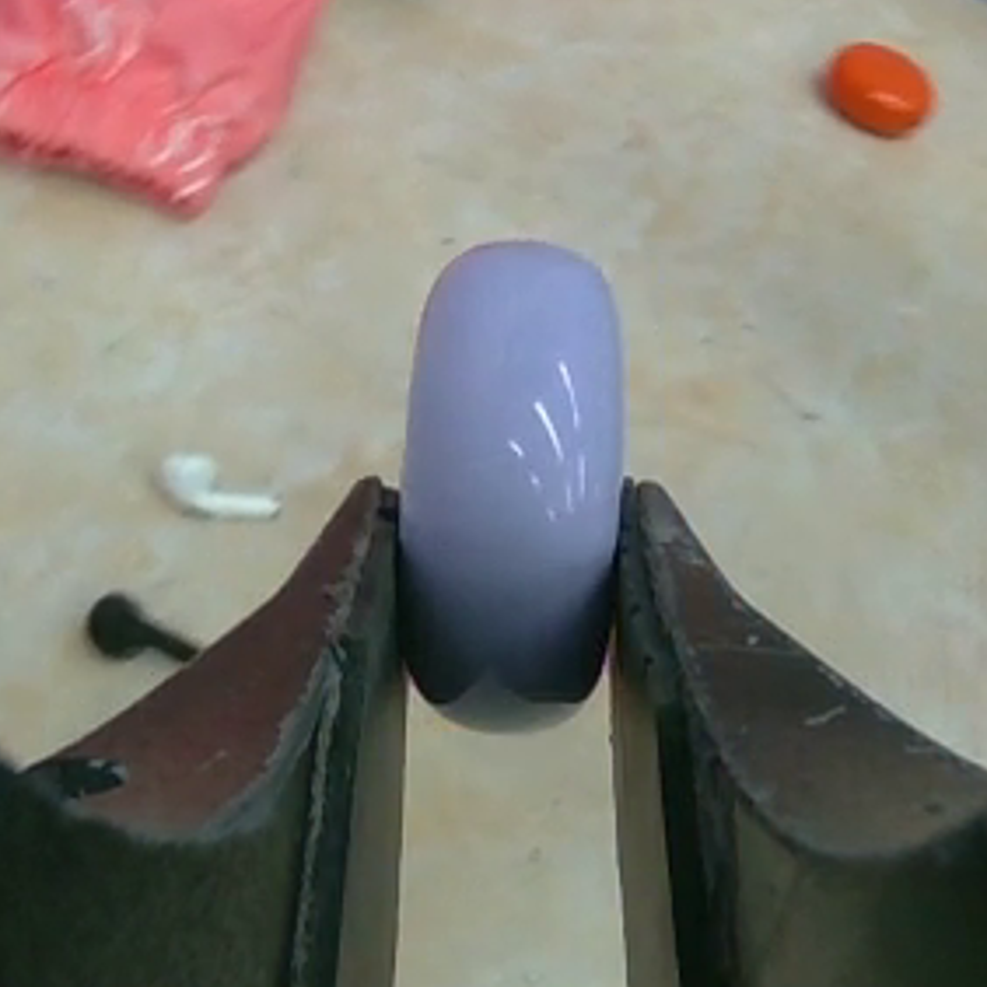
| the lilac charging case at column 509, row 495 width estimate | 1.9cm |
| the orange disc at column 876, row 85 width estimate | 4.6cm |
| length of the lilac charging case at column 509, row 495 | 4.5cm |
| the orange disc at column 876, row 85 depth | 58.5cm |
